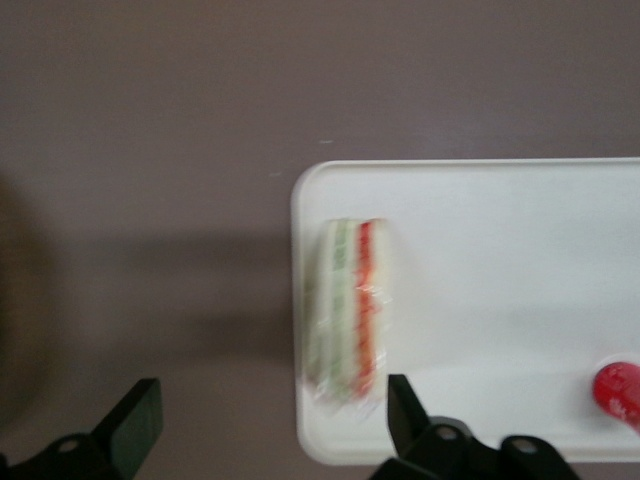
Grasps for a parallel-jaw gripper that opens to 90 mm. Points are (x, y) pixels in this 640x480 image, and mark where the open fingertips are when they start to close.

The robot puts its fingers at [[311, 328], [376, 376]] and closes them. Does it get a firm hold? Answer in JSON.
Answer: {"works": true}

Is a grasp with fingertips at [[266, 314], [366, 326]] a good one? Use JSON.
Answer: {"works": false, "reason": "finger_hits_object"}

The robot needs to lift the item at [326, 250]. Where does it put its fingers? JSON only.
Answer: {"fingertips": [[287, 342], [410, 351]]}

